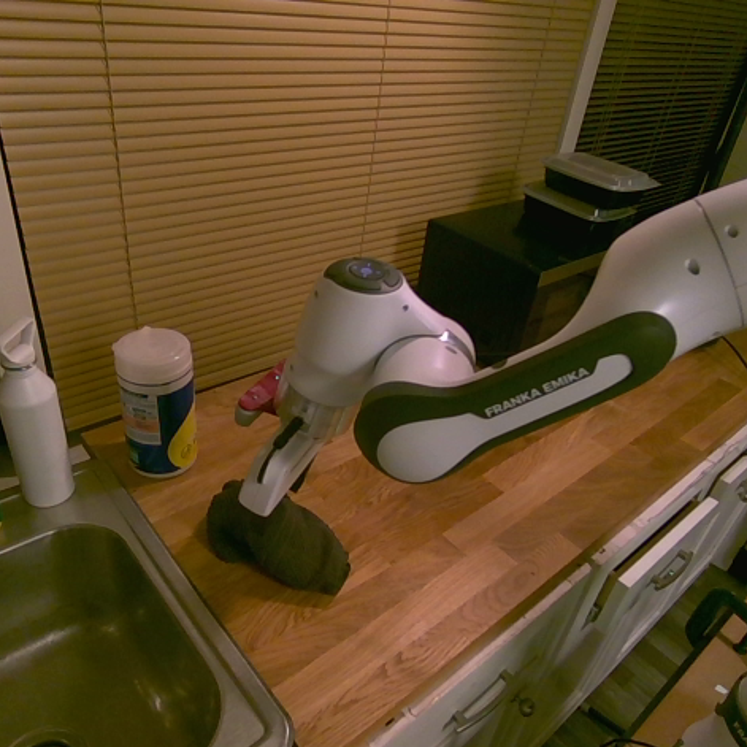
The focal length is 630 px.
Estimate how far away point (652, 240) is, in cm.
48.3
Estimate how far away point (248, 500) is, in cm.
64.1
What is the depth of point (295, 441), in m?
0.634
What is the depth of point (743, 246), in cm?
44.8
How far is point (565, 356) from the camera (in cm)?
47.0
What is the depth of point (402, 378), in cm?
53.3
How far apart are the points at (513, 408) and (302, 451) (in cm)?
22.8
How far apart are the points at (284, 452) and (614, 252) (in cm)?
34.1
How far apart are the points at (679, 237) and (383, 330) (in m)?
0.242
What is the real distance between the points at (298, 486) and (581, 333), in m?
0.439
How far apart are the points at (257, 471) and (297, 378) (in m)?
0.100
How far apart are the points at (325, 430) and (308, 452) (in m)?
0.050
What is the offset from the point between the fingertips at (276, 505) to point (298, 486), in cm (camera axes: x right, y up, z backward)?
2.6, 1.9, -2.5
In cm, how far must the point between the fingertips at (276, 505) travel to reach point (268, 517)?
6.9
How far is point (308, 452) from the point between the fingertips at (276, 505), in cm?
13.7
